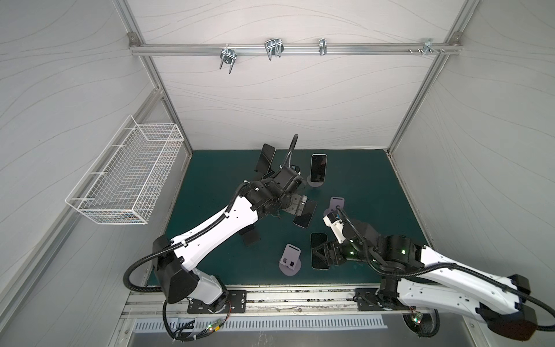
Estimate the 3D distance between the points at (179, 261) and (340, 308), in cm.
61.4
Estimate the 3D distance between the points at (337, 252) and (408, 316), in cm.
42.3
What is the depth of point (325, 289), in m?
0.791
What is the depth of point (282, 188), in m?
0.545
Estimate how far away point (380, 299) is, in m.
0.734
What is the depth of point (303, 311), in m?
0.737
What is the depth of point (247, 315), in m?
0.731
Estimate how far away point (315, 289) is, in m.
0.785
